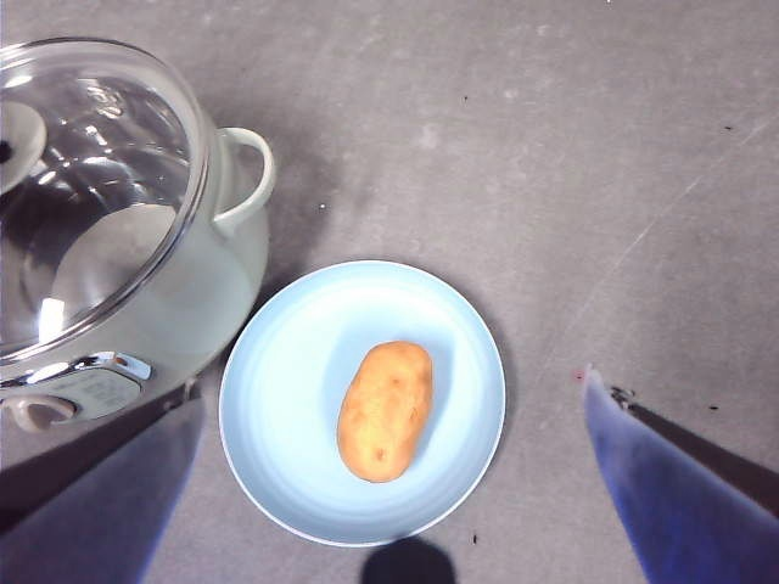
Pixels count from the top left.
1. Can the hand, opened 3 cm, get around the potato? Return a boolean.
False
2. What's the biggest dimension of the potato?
Around 9.2 cm
3. which one closer to camera, the potato or the plate?
The potato
4. Report the depth value at the lid.
Around 42.7 cm
